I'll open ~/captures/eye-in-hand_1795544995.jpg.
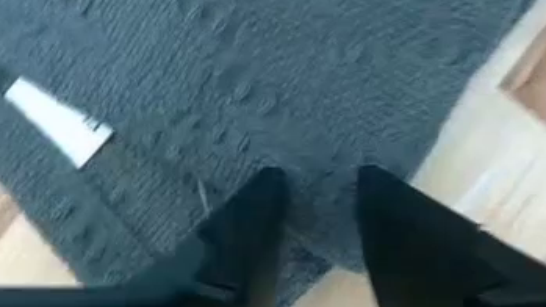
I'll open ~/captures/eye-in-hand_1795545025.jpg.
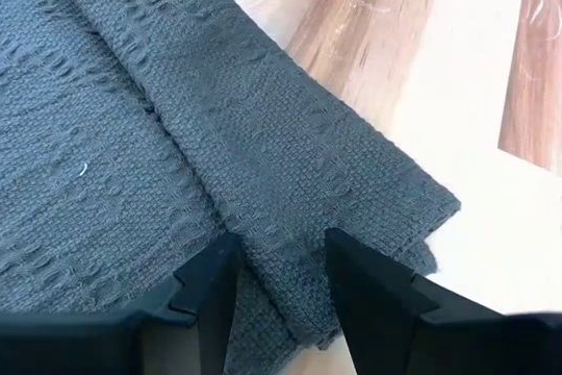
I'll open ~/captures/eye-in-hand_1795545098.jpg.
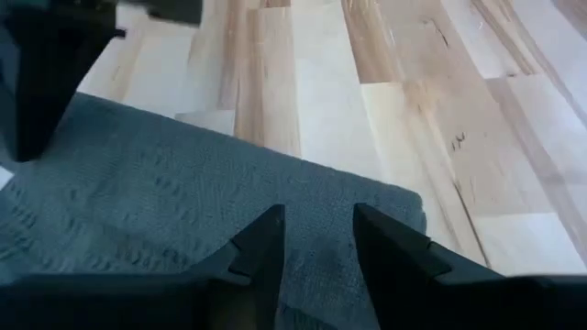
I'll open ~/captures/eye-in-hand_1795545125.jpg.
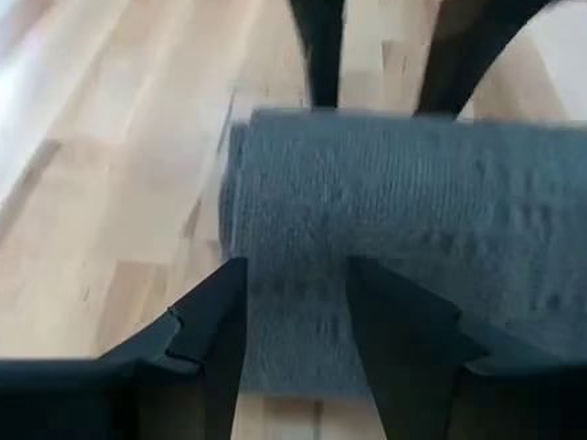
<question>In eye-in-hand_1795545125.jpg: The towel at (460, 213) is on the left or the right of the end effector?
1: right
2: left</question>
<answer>1</answer>
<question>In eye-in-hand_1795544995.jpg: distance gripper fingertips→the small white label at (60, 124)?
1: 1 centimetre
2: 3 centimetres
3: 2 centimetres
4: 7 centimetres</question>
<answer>4</answer>
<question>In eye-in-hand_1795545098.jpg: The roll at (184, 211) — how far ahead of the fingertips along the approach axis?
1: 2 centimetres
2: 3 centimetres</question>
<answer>2</answer>
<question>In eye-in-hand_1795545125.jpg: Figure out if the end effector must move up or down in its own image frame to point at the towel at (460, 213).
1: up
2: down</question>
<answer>1</answer>
